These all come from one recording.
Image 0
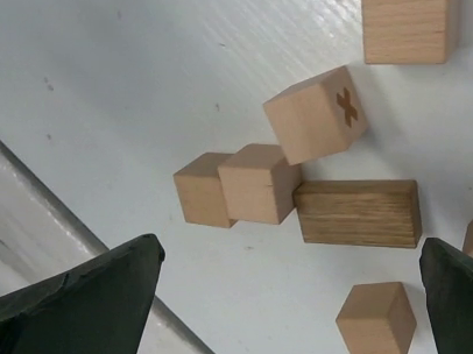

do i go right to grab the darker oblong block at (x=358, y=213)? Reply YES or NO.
YES.

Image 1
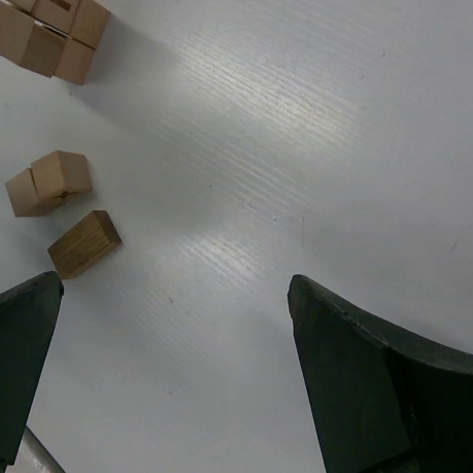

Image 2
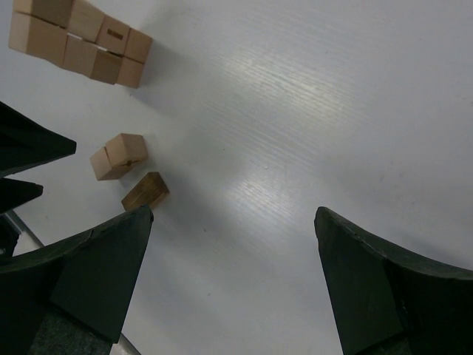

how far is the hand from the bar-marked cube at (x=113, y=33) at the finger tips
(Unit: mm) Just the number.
244

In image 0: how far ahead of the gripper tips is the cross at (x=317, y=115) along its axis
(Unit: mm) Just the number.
61

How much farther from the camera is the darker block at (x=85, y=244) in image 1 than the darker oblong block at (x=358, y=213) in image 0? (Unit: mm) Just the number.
89

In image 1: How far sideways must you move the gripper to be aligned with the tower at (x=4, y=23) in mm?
108 to the left

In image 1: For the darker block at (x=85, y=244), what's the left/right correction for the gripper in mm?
74 to the left

